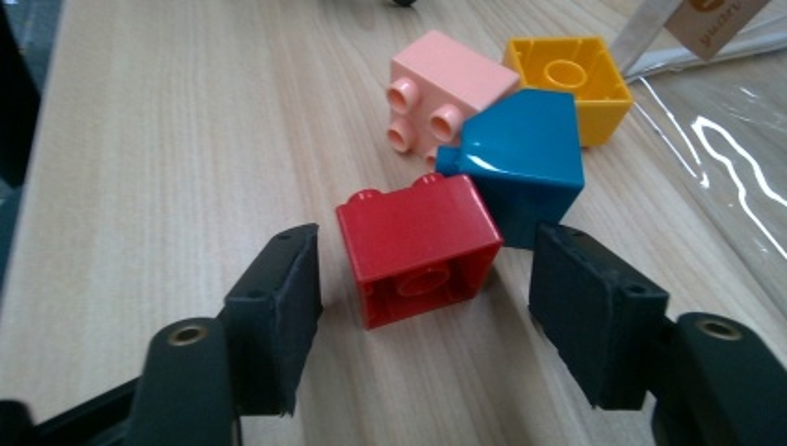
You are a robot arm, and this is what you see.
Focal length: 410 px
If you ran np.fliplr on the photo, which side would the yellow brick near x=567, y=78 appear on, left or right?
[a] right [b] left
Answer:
b
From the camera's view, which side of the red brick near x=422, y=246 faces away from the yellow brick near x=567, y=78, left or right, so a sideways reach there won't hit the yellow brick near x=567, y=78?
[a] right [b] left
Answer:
b
